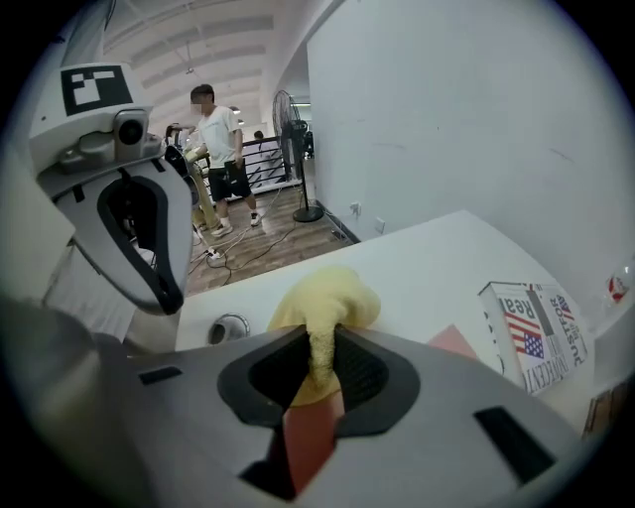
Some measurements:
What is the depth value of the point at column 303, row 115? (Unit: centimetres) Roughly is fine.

173 cm.

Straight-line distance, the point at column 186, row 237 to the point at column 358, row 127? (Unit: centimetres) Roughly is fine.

124 cm.

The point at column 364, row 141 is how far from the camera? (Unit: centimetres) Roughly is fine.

87 cm.

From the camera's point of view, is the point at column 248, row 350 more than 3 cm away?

Yes.

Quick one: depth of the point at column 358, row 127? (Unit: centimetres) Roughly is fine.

87 cm.

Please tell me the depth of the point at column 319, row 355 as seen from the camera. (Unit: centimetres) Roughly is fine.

10 cm.

